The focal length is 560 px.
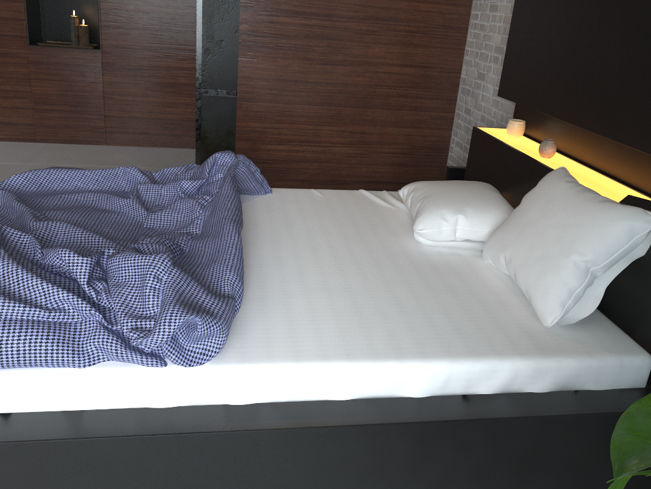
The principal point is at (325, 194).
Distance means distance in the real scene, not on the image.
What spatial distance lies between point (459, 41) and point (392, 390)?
9.28 feet

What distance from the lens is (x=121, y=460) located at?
1332 millimetres

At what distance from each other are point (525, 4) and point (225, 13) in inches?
72.3

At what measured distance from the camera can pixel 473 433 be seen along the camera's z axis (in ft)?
4.86

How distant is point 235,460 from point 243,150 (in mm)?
2605

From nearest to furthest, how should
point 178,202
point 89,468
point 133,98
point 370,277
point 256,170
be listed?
point 89,468
point 370,277
point 178,202
point 256,170
point 133,98

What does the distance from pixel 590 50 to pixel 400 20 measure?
167cm

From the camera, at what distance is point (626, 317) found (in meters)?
1.81

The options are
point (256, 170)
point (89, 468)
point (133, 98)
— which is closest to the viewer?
point (89, 468)

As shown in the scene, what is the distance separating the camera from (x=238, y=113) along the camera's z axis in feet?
12.1

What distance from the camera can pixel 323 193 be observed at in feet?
9.09

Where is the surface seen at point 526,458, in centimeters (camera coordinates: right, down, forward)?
(55, 72, 154)

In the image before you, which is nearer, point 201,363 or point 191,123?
point 201,363

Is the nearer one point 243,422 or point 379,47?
point 243,422

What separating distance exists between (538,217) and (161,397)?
131 centimetres

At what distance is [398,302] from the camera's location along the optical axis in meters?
1.81

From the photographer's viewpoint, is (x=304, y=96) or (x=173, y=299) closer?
(x=173, y=299)

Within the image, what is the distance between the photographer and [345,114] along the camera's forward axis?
12.5 ft

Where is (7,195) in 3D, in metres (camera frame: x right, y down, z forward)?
(-1.14, 0.00, 2.01)

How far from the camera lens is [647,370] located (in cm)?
164

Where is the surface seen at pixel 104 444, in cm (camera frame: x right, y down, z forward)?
(-51, 58, 131)

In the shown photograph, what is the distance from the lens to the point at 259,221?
2.36 meters

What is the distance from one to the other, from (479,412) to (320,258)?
0.80 m
